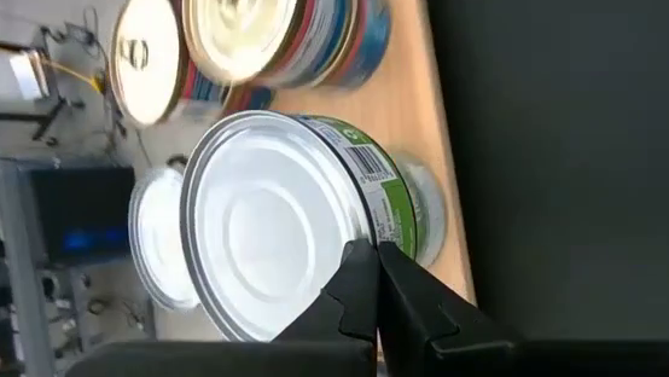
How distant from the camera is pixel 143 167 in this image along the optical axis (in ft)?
7.034

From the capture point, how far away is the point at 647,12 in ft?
0.650

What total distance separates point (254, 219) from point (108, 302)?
2.884m

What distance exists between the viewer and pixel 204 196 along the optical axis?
146 mm

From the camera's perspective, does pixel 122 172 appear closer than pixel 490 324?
No

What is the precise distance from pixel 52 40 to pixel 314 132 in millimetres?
3361

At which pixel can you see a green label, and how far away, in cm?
[400,214], 12.5 cm

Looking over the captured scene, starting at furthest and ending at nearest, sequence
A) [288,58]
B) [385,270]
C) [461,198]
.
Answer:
[461,198] > [288,58] > [385,270]

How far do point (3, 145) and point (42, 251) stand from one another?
137.6cm

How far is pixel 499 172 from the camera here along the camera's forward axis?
0.249 m

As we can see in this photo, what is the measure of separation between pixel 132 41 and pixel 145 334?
2.434 meters

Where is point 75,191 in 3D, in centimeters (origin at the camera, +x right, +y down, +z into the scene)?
(-131.6, 1.6, 199.4)

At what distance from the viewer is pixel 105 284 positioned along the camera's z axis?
2.524m

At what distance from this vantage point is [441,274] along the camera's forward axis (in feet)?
0.763

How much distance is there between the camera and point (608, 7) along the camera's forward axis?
0.208 metres

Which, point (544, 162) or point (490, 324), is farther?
point (544, 162)

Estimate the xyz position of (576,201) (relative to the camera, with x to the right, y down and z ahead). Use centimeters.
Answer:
(14.1, 0.7, 22.3)

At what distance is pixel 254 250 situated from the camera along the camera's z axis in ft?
0.450
